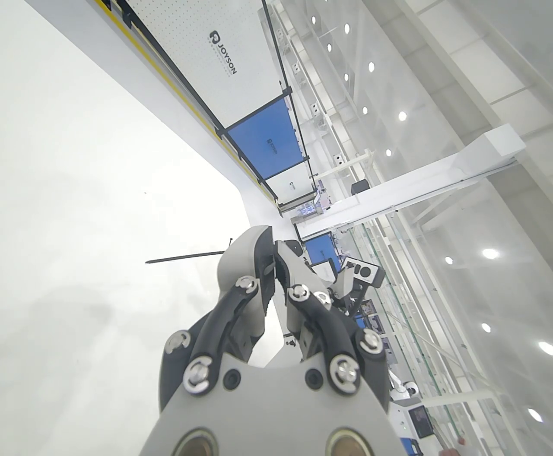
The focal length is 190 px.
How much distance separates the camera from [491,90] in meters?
2.25

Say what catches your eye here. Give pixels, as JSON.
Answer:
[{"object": "thin black zip tie", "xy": [186, 257]}]

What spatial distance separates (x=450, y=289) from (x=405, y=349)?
5.535ft

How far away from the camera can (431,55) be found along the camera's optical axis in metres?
2.72

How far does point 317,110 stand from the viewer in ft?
13.96

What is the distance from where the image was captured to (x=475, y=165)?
228.2 centimetres

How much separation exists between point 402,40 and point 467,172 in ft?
7.72

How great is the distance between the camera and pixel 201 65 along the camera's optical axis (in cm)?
136.9

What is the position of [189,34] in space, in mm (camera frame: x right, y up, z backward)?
(-514, 1238, -1218)

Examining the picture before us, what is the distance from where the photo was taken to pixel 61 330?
0.17 metres

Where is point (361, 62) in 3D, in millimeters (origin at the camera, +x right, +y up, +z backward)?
(1763, 3226, -3700)

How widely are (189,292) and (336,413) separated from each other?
32.6 cm

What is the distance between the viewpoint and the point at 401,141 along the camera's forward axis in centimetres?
349.7

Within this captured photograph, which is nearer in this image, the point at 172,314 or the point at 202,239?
the point at 172,314

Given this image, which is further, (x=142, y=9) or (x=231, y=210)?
(x=142, y=9)

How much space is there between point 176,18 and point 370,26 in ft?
12.54

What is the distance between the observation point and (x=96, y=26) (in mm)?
991

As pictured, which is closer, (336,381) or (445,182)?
(336,381)
